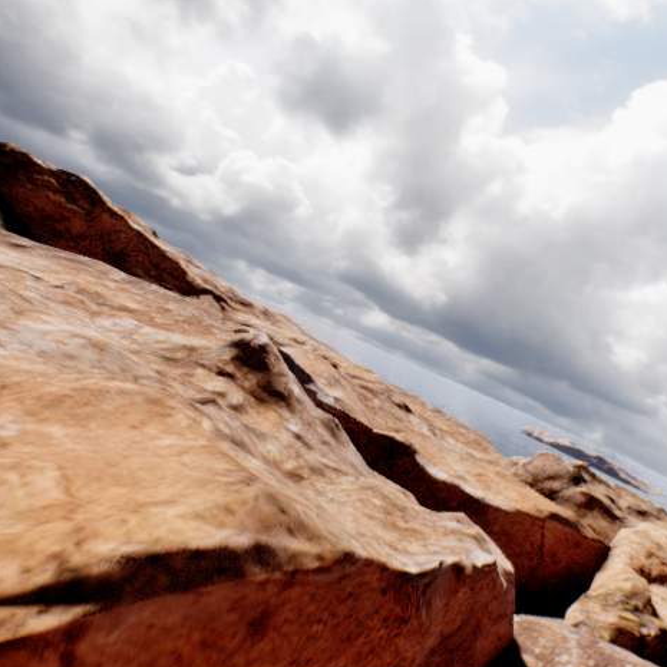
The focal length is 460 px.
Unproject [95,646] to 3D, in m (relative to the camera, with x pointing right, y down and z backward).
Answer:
(-2.50, 3.27, -5.21)

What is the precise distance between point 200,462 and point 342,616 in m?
3.57

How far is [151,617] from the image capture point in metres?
5.64

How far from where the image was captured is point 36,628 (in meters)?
4.84

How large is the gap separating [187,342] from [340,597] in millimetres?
20658

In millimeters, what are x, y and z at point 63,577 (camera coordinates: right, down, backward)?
(-2937, 2634, -5329)

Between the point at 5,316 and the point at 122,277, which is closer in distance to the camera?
the point at 5,316

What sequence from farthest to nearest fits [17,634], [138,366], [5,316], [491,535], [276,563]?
[491,535] > [138,366] > [5,316] > [276,563] > [17,634]

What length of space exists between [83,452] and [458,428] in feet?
208

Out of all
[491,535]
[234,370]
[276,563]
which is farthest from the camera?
[491,535]

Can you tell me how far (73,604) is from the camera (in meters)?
5.25

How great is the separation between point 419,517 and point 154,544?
13740 millimetres

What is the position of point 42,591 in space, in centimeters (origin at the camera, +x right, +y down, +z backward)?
(-308, 271, -519)

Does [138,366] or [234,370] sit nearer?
[138,366]

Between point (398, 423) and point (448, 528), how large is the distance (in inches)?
963

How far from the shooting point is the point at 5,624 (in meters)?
4.79

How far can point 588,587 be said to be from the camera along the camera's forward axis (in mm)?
29922

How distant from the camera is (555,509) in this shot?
32495 mm

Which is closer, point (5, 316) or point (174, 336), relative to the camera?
point (5, 316)

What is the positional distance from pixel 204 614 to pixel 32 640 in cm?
195

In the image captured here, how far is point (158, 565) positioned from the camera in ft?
19.1

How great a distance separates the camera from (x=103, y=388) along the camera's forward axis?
10.5m

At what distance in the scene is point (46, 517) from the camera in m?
6.25
